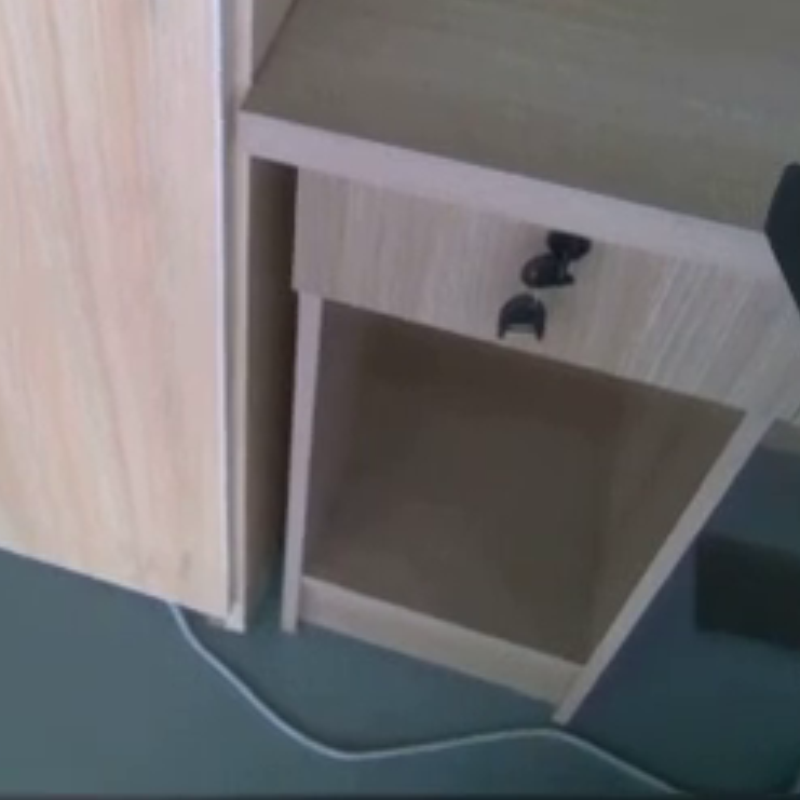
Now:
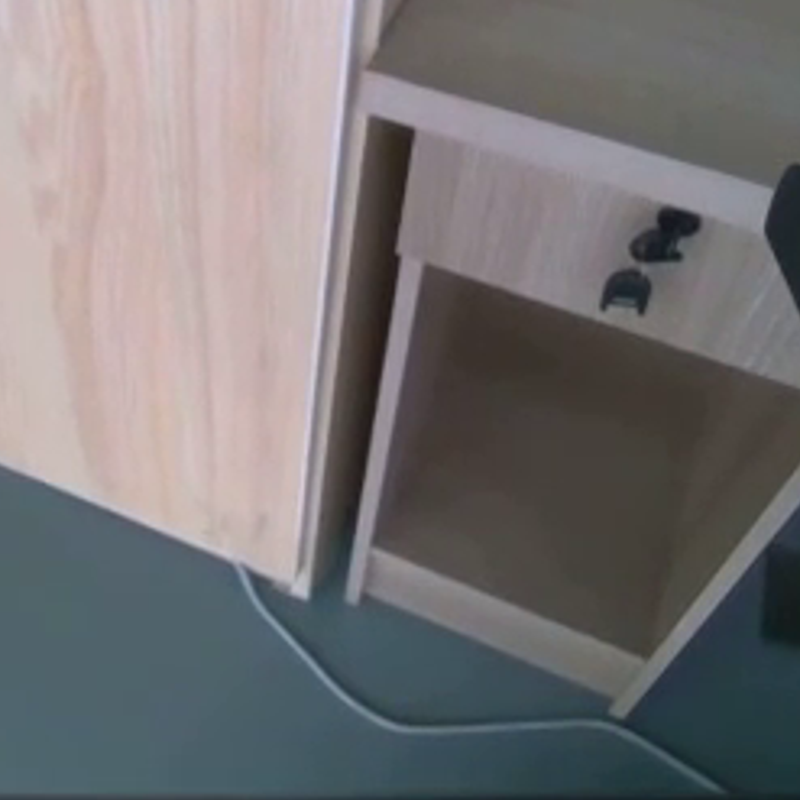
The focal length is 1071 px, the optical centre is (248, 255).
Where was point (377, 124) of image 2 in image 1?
[258, 164]
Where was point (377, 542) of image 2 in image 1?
[307, 571]
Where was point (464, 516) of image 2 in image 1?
[393, 536]
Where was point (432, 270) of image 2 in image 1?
[330, 304]
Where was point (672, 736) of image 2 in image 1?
[615, 737]
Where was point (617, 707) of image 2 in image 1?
[559, 714]
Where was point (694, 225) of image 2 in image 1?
[583, 248]
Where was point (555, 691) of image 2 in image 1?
[497, 702]
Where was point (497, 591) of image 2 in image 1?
[430, 609]
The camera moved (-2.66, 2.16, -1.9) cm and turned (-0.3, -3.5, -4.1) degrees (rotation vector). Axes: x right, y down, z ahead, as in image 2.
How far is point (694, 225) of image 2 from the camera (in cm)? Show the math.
Match in image 1: (583, 248)
Lens distortion: small
Without the rotation = (583, 248) rotated by (0.3, 3.5, 4.1) degrees = (656, 269)
Parallax in y = 269 - 225 = 44 px
Pixels from centre = 269 - 255 = 14 px
Depth = (focal length * move down - pixels from centre * move ahead) / parallax = (1071 * 2.16 - 14 * (-1.9)) / 44 = (2313.36 - (-26.6)) / 44 = 2339.96 / 44 = 53.2 cm
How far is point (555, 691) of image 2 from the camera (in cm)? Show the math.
Match in image 1: (497, 702)
Lens distortion: small
Without the rotation = (497, 702) rotated by (0.3, 3.5, 4.1) degrees = (533, 721)
Parallax in y = 721 - 691 = 30 px
Pixels from centre = 721 - 255 = 466 px
Depth = (focal length * move down - pixels from centre * move ahead) / parallax = (1071 * 2.16 - 466 * (-1.9)) / 30 = (2313.36 - (-885.4)) / 30 = 3198.76 / 30 = 106.6 cm
